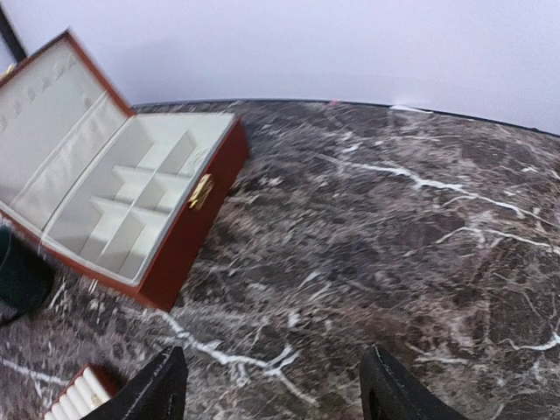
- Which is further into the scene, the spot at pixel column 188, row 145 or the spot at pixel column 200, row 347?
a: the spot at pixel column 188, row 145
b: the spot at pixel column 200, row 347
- a
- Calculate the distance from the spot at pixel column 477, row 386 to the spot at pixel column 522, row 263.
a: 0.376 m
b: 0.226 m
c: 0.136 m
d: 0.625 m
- c
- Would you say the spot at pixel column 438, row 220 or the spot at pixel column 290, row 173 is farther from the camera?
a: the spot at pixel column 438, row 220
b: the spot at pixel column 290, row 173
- b
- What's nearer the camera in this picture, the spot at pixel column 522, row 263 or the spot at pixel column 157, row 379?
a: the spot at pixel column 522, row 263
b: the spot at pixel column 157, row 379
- b
